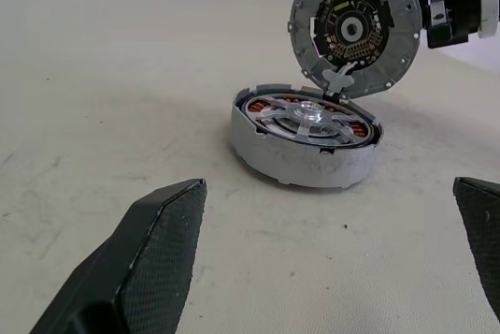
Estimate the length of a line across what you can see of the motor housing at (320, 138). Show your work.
True size: about 8.5 cm
Opposite edges: (231, 125), (375, 147)
Apparent size = sqrt((375 - 231)^2 + (147 - 125)^2) = 146 px
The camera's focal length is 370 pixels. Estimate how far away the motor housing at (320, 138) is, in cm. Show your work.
Depth = focal length * true size / apparent size = 370 * 8.5 / 146 = 21.5 cm
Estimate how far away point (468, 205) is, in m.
0.097
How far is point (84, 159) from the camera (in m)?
0.194
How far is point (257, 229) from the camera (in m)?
0.174
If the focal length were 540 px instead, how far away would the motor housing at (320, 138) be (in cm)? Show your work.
Depth = focal length * true size / apparent size = 540 * 8.5 / 146 = 31.4 cm
